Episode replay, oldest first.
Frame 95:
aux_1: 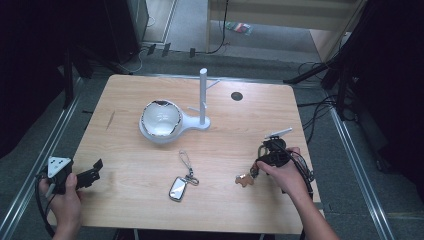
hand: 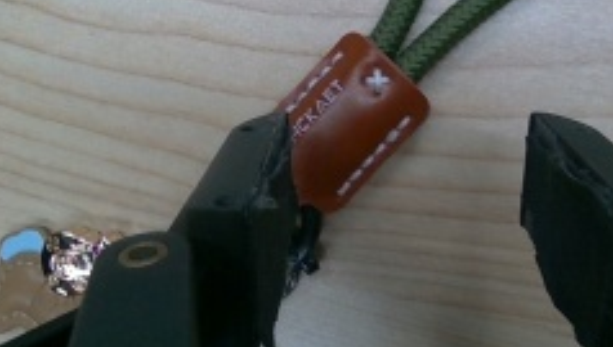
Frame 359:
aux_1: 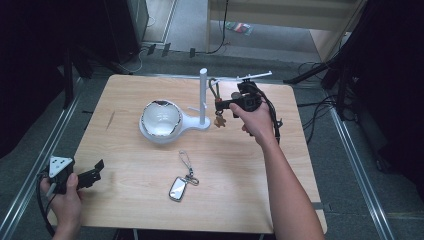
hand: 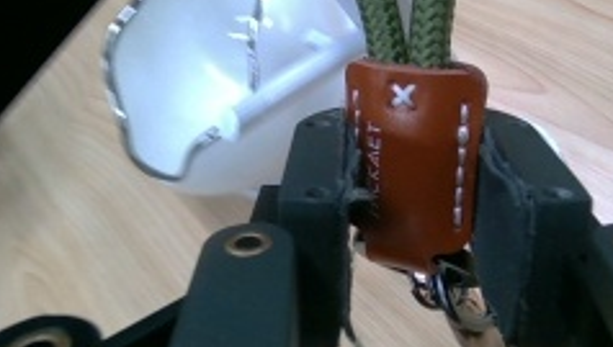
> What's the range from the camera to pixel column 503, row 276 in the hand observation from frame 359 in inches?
Depth: 3.2 inches.
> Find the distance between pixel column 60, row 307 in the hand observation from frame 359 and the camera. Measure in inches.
Estimated at 15.2 inches.
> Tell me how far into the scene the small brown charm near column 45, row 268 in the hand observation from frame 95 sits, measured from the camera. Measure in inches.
That's 5.5 inches.
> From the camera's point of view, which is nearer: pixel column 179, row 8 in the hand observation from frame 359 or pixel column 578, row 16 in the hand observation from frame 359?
Closer: pixel column 578, row 16 in the hand observation from frame 359
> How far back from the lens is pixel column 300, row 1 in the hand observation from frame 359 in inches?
Roughly 9.4 inches from the viewpoint.
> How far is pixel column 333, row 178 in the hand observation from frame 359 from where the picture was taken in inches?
Roughly 3.2 inches.
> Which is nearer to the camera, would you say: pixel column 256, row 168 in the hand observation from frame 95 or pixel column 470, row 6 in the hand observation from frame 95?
Pixel column 256, row 168 in the hand observation from frame 95 is in front.
